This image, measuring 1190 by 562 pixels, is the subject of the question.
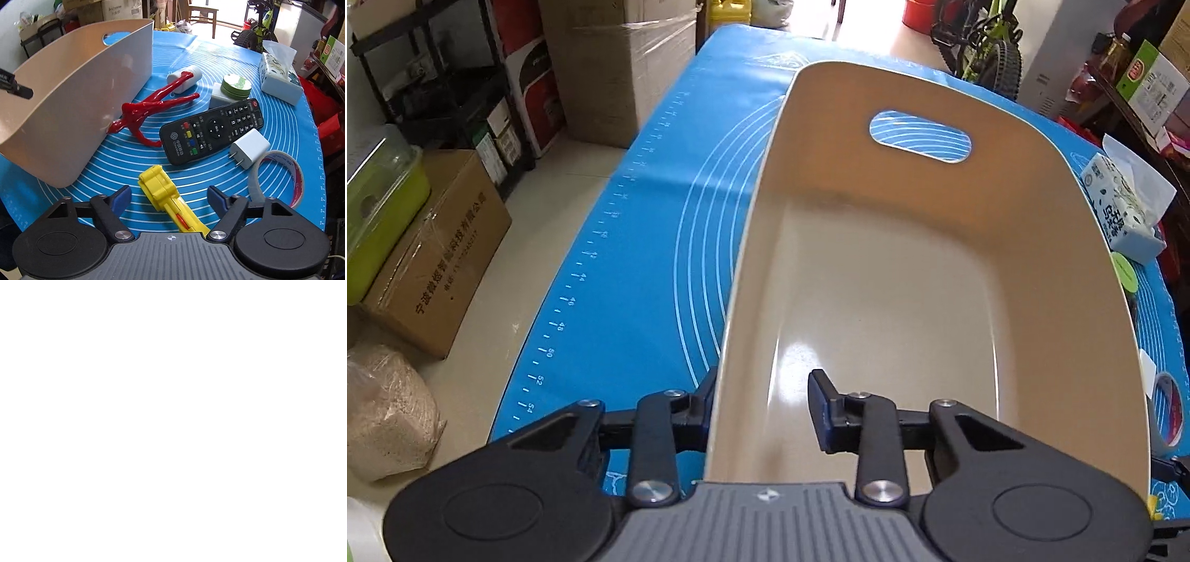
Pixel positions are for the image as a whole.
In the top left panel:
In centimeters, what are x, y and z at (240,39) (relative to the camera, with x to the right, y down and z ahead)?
(26.1, -42.7, 46.6)

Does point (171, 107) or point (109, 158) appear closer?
point (109, 158)

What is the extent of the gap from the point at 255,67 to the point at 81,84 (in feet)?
1.34

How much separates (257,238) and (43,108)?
15.1 centimetres

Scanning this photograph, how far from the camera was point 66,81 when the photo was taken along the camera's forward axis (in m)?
0.10

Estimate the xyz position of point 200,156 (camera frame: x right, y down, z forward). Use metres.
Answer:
(0.033, 0.005, 0.185)

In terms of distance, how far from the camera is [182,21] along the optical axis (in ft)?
4.40

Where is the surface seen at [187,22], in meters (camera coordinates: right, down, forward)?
(0.177, -1.435, 1.364)

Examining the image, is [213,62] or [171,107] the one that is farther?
[213,62]

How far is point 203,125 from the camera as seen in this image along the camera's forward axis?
18.5cm

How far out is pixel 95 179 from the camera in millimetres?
179

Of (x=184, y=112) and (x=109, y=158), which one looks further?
(x=184, y=112)

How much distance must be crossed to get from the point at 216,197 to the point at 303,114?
0.31m

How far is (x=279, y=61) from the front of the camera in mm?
241

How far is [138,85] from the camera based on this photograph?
24.2cm

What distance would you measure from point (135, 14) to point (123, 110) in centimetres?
110.9

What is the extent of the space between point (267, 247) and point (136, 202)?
0.474ft

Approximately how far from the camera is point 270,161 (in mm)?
194

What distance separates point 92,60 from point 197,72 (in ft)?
0.61

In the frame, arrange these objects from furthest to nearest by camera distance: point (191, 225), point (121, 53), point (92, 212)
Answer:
point (121, 53), point (191, 225), point (92, 212)

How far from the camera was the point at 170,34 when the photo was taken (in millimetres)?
449

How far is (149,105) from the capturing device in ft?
0.63

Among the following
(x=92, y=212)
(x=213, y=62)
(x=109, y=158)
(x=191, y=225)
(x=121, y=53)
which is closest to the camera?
(x=92, y=212)
